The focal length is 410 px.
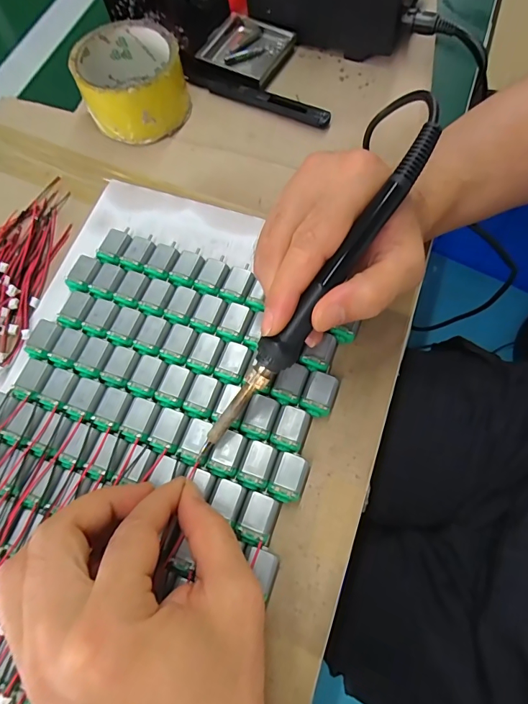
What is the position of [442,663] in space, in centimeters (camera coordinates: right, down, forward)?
(13.3, 23.2, 30.3)

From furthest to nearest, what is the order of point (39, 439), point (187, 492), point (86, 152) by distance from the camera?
point (86, 152) > point (39, 439) > point (187, 492)

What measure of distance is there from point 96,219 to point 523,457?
15.43 inches

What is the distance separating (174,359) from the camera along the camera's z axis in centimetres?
26.1

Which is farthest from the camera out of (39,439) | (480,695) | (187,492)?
(480,695)

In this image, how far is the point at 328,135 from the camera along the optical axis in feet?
1.13

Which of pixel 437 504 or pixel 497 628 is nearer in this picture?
pixel 497 628

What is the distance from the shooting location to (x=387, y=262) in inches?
8.23

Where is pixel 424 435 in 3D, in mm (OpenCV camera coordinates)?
(141, 74, 357)

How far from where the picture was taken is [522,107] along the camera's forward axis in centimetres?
27.2

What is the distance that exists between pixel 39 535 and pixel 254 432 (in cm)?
11.8

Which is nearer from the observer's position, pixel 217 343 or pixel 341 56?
pixel 217 343

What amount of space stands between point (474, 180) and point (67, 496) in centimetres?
31.4

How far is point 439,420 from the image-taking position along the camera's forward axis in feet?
1.15

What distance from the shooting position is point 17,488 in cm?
23.6

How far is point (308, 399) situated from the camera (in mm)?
249

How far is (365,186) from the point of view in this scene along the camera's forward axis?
0.20 metres

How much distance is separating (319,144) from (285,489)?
0.913 ft

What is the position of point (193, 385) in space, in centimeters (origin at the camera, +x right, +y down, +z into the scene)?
(-4.4, 2.1, 25.5)

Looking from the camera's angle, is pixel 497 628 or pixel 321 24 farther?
pixel 321 24

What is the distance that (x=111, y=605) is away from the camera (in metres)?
0.15

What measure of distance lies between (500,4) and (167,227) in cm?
68.1

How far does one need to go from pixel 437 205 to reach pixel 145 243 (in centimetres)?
19.7
